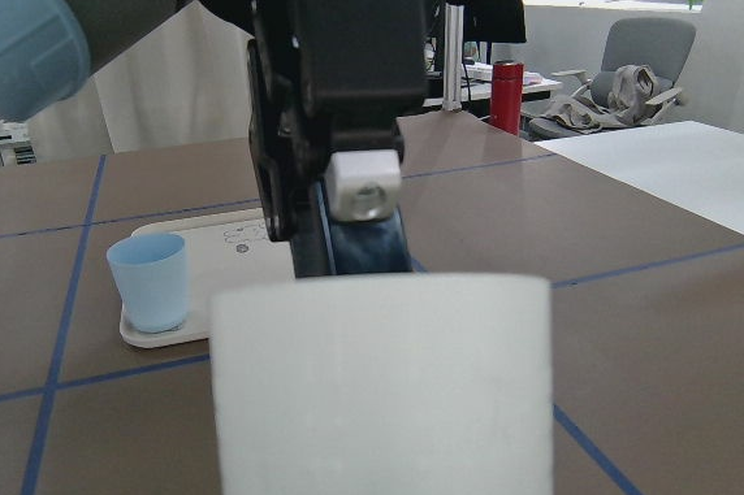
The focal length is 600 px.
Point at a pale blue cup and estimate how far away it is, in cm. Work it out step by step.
Position in the image: (150, 268)
Edge pixels: (142, 234), (162, 332)
Size in the image = √((162 − 142)² + (332 − 234)²) = 100 px
Actual size ≈ 10.4 cm
Depth = focal length × actual size ÷ size in the image = 600 × 10.4 ÷ 100 = 62.4 cm
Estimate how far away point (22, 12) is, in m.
0.258
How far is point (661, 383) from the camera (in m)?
0.498
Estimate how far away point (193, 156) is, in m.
1.191
